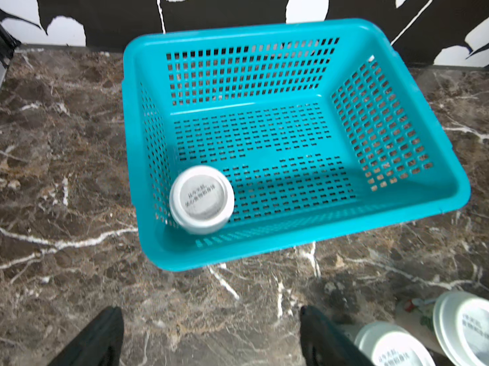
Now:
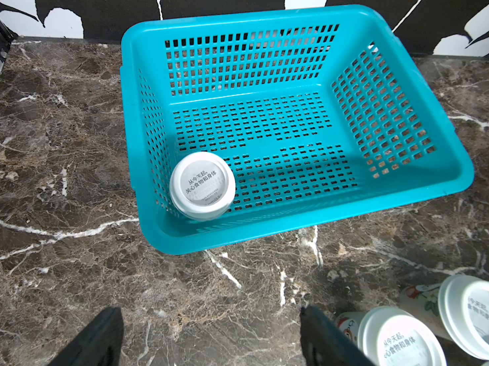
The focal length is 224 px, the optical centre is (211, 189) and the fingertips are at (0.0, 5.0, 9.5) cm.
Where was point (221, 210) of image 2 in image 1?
[220, 224]
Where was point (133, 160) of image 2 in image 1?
[132, 175]
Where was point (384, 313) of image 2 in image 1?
[380, 329]
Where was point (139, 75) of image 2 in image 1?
[140, 88]
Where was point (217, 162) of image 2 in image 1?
[216, 176]
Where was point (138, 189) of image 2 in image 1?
[136, 204]
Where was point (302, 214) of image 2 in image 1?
[300, 231]
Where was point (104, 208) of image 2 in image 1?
[105, 218]
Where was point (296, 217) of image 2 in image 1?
[295, 234]
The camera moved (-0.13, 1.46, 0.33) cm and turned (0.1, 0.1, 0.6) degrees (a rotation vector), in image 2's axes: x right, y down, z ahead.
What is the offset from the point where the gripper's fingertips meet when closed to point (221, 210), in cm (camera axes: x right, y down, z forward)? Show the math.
Match in image 1: (220, 224)
Lens distortion: small, but non-square pixels can throw off triangulation
Depth by eye ~ 23.2 cm
Right of the camera ~ 1.1 cm
Down from the camera ~ 2.0 cm
From the fingertips = (right, down, depth) - fingertips = (1.1, 2.0, 23.2) - (0.0, 5.0, 9.5) = (1.1, -3.0, 13.7) cm
Between the fingers? no
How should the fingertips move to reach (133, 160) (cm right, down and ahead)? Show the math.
Match in image 1: (132, 175)
Lens distortion: small
With the camera's turn undone = (132, 175) rotated by (-0.1, -0.1, -0.6) degrees = (131, 176)
Parallax in y = 176 - 160 = 16 px
Pixels from centre = 176 - 189 = -13 px
Depth = (focal length * move down - pixels from centre * move ahead) / parallax = (224 * 1.46 - (-13) * 0.33) / 16 = (327.04 - (-4.29)) / 16 = 331.33 / 16 = 20.7 cm
Right of the camera = (x - centre x) * depth / focal length = (133 - 211) * 20.7 / 224 = -7.2 cm
Down from the camera = (y - centre y) * depth / focal length = (160 - 189) * 20.7 / 224 = -2.7 cm
From the fingertips = (right, down, depth) - fingertips = (-7.2, -2.7, 20.7) - (0.0, 5.0, 9.5) = (-7.2, -7.7, 11.2) cm
Between the fingers? no
